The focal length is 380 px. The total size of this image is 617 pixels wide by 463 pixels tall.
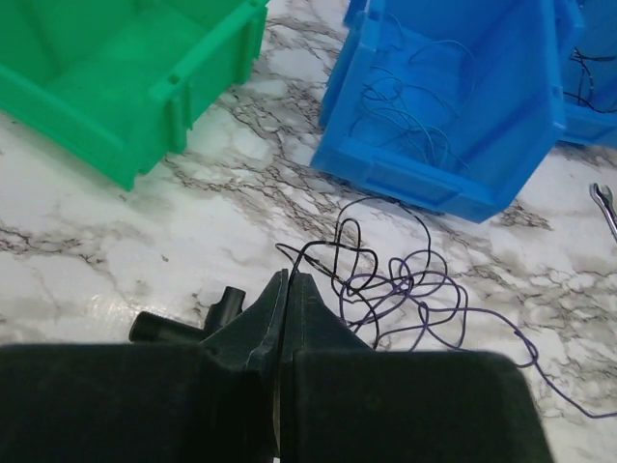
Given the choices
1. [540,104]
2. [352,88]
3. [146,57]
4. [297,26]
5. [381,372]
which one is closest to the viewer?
[381,372]

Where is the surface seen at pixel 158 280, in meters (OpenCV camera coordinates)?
(-0.101, 0.033, 0.254)

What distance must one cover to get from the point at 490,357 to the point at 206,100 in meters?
0.298

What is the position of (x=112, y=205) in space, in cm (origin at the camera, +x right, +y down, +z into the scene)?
(-13.7, -1.8, 26.4)

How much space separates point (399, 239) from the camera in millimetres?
316

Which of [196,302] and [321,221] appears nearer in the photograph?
[196,302]

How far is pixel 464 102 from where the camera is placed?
1.232 feet

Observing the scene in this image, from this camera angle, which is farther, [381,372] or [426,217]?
[426,217]

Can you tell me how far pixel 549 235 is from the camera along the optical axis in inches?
14.35

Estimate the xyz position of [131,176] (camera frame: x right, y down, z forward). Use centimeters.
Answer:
(-11.2, -3.5, 24.0)

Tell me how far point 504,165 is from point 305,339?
0.863 ft

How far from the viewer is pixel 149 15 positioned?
0.323 m

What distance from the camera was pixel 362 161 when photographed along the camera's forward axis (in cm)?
27.1

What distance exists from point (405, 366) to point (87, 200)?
0.922ft

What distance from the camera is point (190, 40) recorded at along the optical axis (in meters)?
0.328

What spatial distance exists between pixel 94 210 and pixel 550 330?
1.243 ft

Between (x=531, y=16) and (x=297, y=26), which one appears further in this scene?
(x=297, y=26)

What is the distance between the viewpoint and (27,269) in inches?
9.28

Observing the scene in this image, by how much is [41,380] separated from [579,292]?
424 mm

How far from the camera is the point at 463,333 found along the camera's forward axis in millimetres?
301

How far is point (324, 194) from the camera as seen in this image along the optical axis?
313 millimetres

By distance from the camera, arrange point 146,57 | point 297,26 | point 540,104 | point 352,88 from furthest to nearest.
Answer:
point 297,26 → point 146,57 → point 540,104 → point 352,88

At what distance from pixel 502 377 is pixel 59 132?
279 mm
